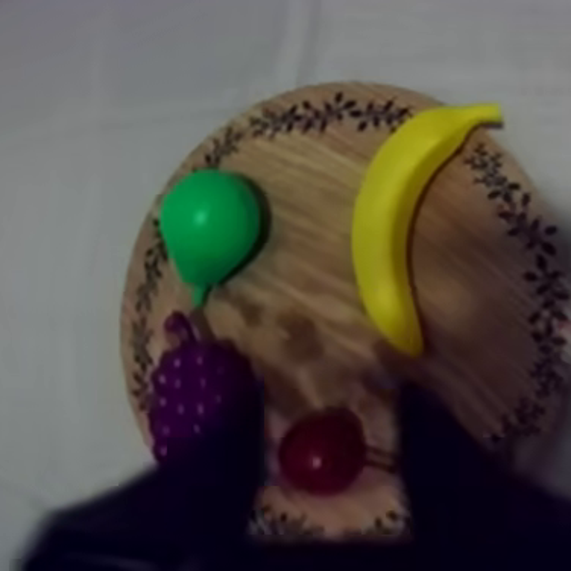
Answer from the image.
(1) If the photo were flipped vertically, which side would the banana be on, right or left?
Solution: Right
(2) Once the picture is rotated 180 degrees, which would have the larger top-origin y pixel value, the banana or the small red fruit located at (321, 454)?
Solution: The banana
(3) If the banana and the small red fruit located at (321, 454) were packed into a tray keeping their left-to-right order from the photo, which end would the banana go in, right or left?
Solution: Right
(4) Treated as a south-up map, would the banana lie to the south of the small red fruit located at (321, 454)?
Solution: Yes
